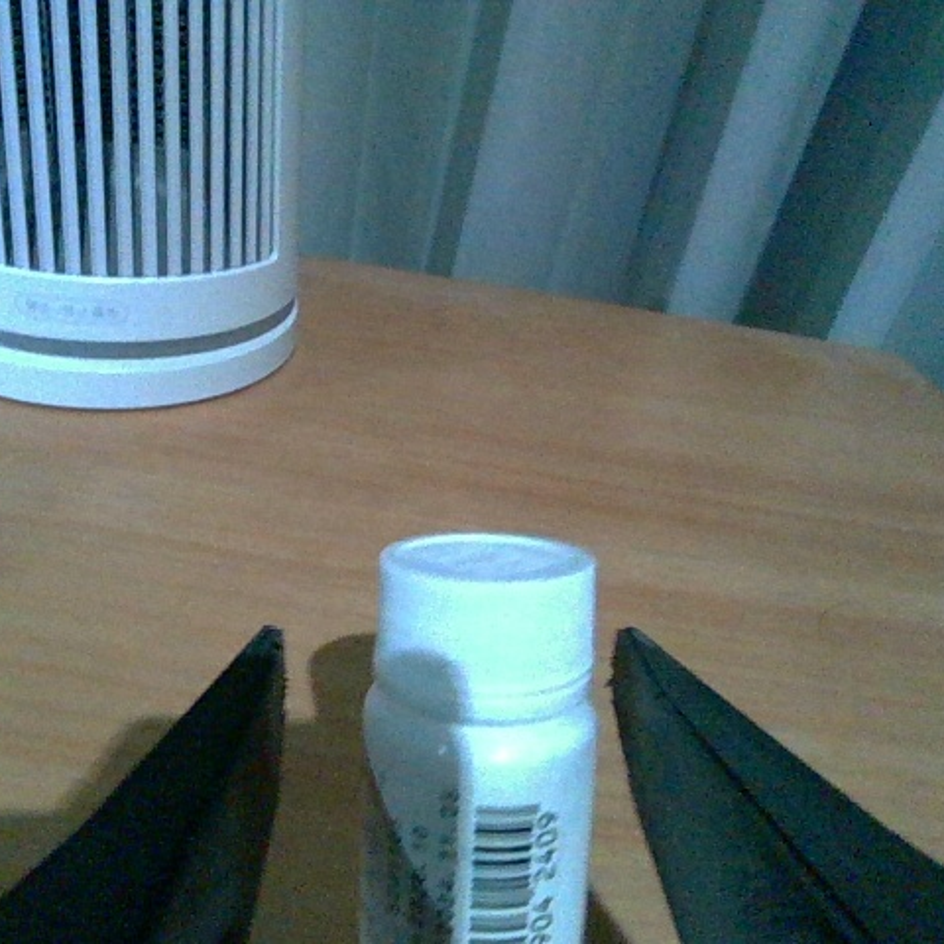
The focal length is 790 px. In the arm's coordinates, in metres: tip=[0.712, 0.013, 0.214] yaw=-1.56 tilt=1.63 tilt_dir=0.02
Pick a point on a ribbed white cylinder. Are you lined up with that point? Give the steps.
Ribbed white cylinder: pixel (81, 195)
Where the gripper would land, going straight down: (399, 873)
Error right in the image: about -0.090 m
Error up in the image: about 0.135 m
Image right, in the arm's axes = (cos(yaw), sin(yaw)) = (cos(-1.56), sin(-1.56)) = (0.011, -1.000)
Image up, in the arm's axes = (-sin(yaw), cos(yaw)) = (1.000, 0.011)
Move = error right * image right + error up * image up = -0.090 * (0.011, -1.000) + 0.135 * (1.000, 0.011) = (0.134, 0.091) m
Goal = tip + move = (0.712, 0.013) + (0.134, 0.091) = (0.846, 0.104) m
Distance to move = sqrt(0.134^2 + 0.091^2) = 0.162 m
Lined up (within 0.02 m)? 0.162 >= 0.02, so no
